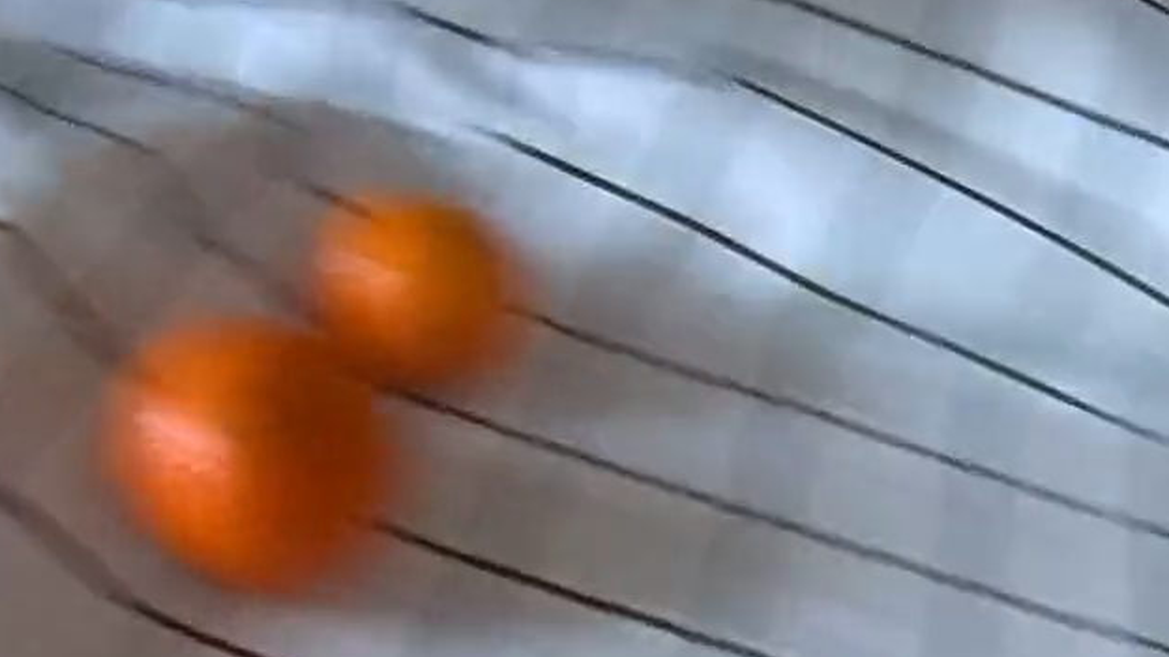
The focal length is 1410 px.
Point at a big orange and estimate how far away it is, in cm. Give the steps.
Pixel: (246, 450)
Edge pixels: (158, 539), (339, 357)
Apparent span = √((339 - 158)² + (539 - 357)²) = 257 px
True span ≈ 4.4 cm
Distance = focal length · true span / apparent span = 1410 · 4.4 / 257 = 24.1 cm
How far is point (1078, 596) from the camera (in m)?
0.302
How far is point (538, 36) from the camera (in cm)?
33.7
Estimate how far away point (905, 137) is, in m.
0.335
